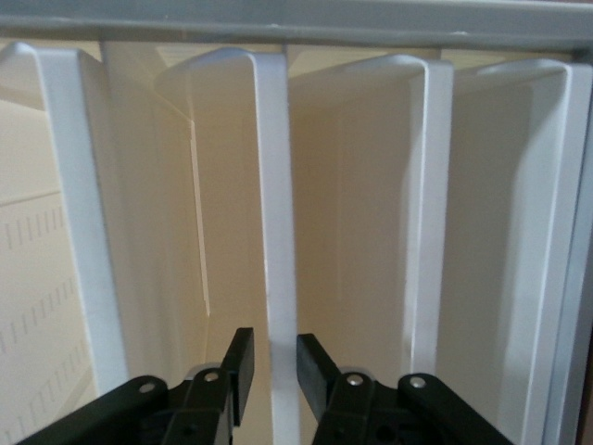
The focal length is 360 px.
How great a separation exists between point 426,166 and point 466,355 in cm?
15.6

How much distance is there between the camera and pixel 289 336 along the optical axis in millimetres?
144

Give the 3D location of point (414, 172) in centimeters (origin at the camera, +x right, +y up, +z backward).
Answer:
(5.1, 2.4, -15.8)

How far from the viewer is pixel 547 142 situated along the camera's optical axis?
17.1cm

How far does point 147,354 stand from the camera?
15.7 cm

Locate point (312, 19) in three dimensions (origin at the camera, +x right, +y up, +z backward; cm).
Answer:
(0.5, 7.0, -12.1)

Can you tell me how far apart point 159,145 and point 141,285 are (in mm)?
96

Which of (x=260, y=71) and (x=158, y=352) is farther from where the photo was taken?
(x=158, y=352)

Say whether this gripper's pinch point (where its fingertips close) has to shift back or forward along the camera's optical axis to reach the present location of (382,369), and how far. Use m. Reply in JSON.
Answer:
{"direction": "forward", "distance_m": 0.038}

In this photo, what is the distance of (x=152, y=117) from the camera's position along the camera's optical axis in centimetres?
19.8

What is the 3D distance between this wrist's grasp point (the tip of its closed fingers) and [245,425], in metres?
0.055

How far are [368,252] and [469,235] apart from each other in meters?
0.070

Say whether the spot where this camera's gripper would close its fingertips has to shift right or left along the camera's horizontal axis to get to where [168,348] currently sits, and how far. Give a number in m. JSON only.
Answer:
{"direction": "left", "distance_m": 0.060}

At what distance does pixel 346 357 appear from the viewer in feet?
0.847

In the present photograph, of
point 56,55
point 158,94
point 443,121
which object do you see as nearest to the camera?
point 56,55

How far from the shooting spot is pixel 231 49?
0.127 meters

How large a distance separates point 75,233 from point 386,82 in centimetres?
14.6

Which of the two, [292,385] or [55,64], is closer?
[55,64]

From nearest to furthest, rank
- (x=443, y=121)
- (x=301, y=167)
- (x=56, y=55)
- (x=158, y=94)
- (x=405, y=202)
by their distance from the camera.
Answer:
(x=56, y=55) < (x=443, y=121) < (x=405, y=202) < (x=158, y=94) < (x=301, y=167)

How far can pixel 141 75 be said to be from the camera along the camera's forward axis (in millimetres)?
158

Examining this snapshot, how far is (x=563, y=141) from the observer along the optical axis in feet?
0.535

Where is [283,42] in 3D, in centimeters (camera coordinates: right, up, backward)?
(-0.6, 6.6, -12.8)

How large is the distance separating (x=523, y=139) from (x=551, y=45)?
0.049 m

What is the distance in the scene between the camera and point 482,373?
22.7 centimetres

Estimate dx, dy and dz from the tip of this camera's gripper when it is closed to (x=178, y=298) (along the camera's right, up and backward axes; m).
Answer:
(-0.069, 0.015, -0.071)

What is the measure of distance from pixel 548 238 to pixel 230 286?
0.383 meters

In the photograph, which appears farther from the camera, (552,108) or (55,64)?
(552,108)
